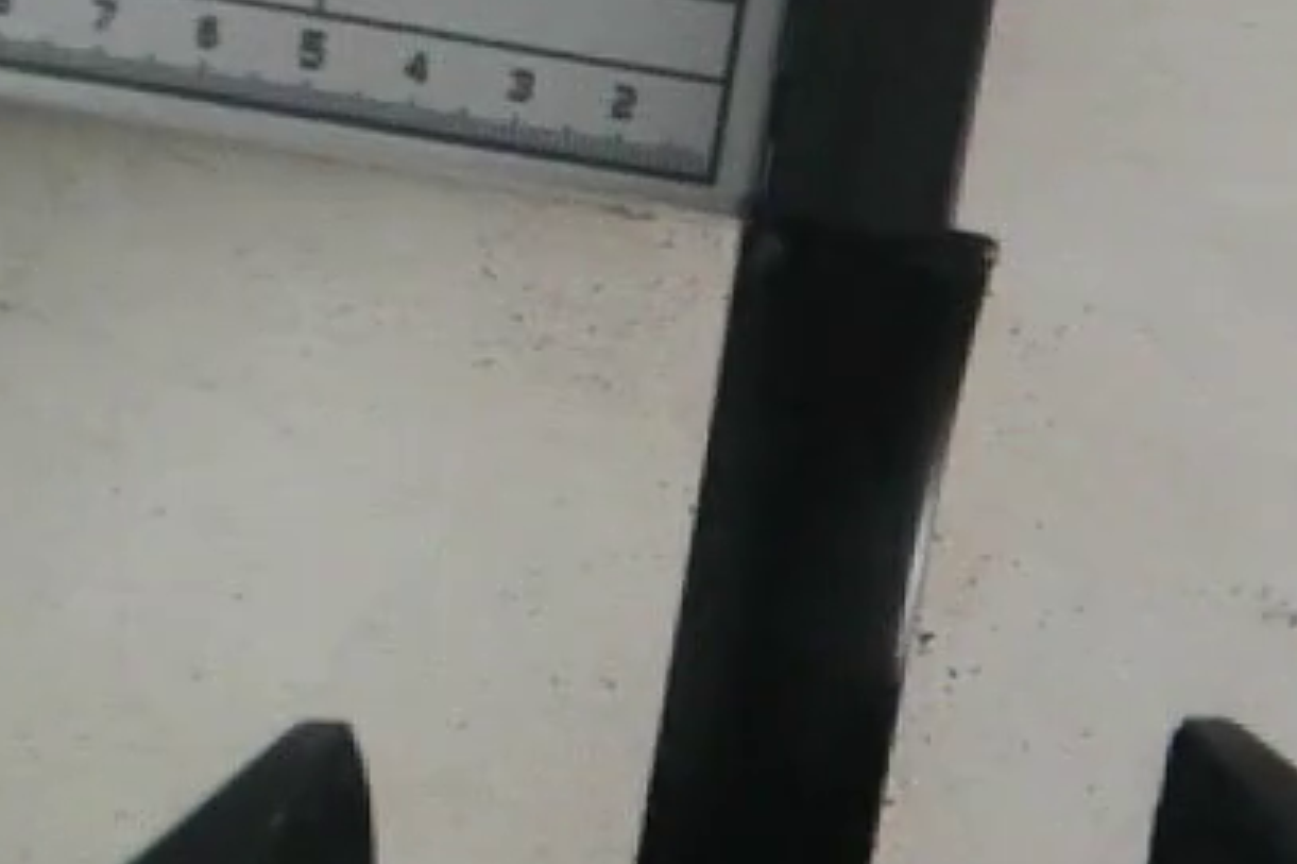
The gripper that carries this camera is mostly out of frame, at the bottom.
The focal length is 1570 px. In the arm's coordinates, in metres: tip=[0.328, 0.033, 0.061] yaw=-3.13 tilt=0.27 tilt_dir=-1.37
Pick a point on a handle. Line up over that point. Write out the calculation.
Handle: pixel (795, 769)
Spot straight below the gripper: (764, 825)
Gap right in the picture ≈ 0.002 m
Gap up in the picture ≈ 0.010 m
Picture right, in the arm's axes = (cos(yaw), sin(yaw)) = (cos(-3.13), sin(-3.13)) = (-1.000, -0.012)
Picture up, in the arm's axes = (-sin(yaw), cos(yaw)) = (0.012, -1.000)
Move = gap right * picture right + gap up * picture up = 0.002 * (-1.000, -0.012) + 0.010 * (0.012, -1.000) = (-0.002, -0.010) m
New position = tip + move = (0.328, 0.033) + (-0.002, -0.010) = (0.326, 0.023) m
Distance to move = sqrt((-0.002)^2 + (-0.010)^2) = 0.010 m
Already lined up (within 0.02 m)? 0.010 < 0.02, so yes
